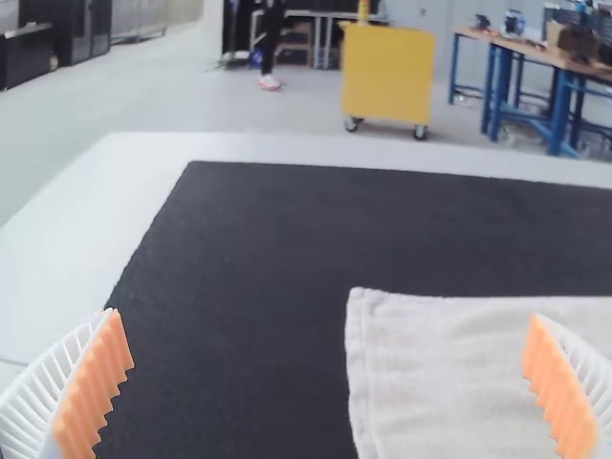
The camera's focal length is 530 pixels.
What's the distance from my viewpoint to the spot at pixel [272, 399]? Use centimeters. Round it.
Approx. 38 cm.

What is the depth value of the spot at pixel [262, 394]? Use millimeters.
Approx. 389 mm.

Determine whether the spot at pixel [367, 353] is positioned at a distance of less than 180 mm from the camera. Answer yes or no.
No.

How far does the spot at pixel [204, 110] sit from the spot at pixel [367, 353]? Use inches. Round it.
Approx. 166 in.

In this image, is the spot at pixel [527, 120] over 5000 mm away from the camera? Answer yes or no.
No.

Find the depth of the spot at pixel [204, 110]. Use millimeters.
Approx. 4335 mm.

